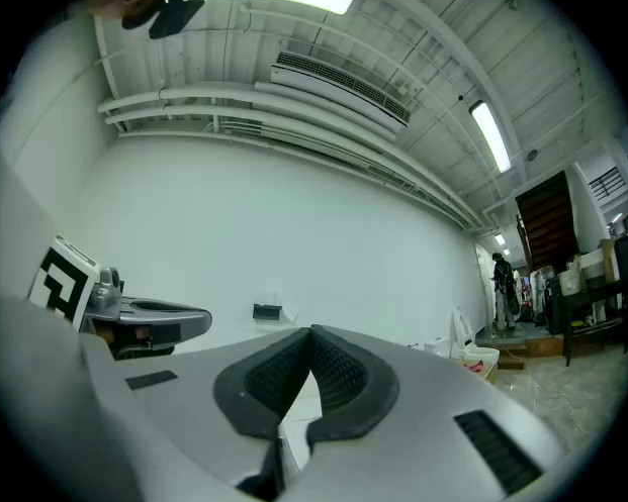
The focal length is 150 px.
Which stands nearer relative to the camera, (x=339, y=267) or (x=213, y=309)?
(x=213, y=309)

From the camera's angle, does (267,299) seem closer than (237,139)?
Yes

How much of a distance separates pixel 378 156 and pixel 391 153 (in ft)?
0.466

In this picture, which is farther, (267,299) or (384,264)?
(384,264)

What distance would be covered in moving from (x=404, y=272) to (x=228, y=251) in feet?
5.430

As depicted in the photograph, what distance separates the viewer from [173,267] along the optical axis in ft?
2.655

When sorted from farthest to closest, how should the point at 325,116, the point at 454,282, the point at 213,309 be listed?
the point at 454,282
the point at 325,116
the point at 213,309

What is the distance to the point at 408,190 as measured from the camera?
1.873 metres

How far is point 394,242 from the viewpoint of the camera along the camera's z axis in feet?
5.207

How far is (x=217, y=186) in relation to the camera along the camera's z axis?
1085 mm

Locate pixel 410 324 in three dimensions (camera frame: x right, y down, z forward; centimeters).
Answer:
(97.2, 74.9, 132.4)

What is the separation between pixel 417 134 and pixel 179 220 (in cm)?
254.2

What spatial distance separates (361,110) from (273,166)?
3.197ft

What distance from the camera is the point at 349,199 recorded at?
5.048 feet

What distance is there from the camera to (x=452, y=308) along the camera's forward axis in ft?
5.543

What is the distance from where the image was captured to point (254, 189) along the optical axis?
119.2cm

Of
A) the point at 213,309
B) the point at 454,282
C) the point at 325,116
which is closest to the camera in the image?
the point at 213,309

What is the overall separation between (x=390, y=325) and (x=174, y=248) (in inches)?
72.65

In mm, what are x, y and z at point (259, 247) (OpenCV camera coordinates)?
(-391, -22, 1066)

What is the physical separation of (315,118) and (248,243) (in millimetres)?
1189

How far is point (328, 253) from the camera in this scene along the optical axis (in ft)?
4.095

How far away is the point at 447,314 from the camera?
1.608 meters

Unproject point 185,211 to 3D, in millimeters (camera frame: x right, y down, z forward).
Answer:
(-962, -295, 936)
